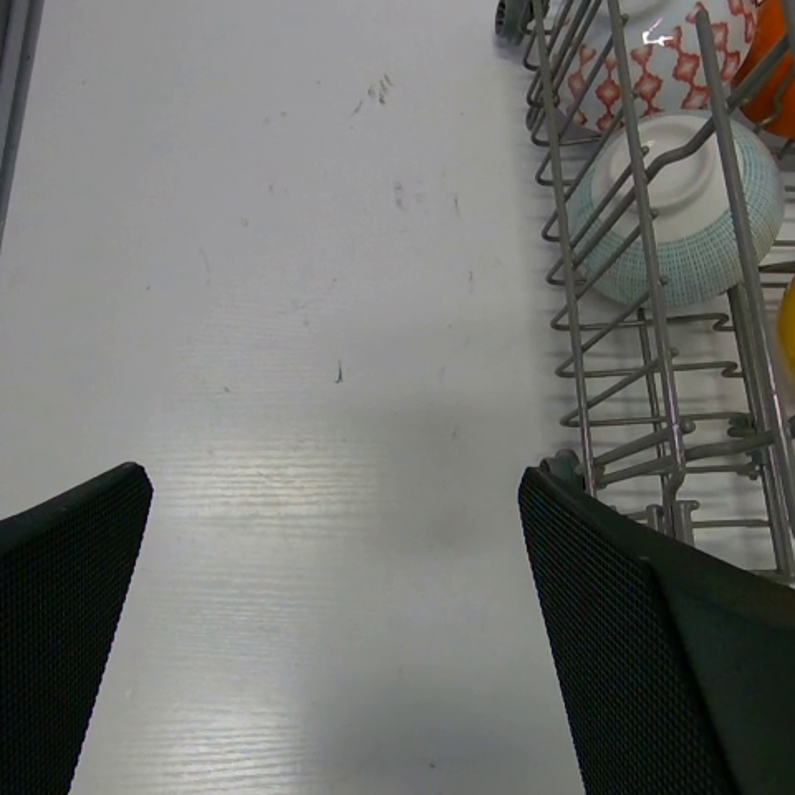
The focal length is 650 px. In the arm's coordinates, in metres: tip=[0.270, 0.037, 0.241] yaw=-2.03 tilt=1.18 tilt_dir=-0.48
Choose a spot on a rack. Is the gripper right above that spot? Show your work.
Rack: pixel (717, 401)
Spot straight below the gripper: (328, 553)
Gap right in the image ≈ 0.237 m
Gap up in the image ≈ 0.092 m
Image right, in the arm's axes = (cos(yaw), sin(yaw)) = (cos(-2.03), sin(-2.03)) = (-0.443, -0.896)
Image up, in the arm's axes = (-sin(yaw), cos(yaw)) = (0.896, -0.443)
Move = gap right · image right + gap up · image up = 0.237 · (-0.443, -0.896) + 0.092 · (0.896, -0.443) = (-0.023, -0.253) m
New position = tip + move = (0.270, 0.037) + (-0.023, -0.253) = (0.247, -0.216) m
Distance to move = √((-0.023)² + (-0.253)²) = 0.254 m
Lined up (within 0.02 m)? 0.254 ≥ 0.02, so no
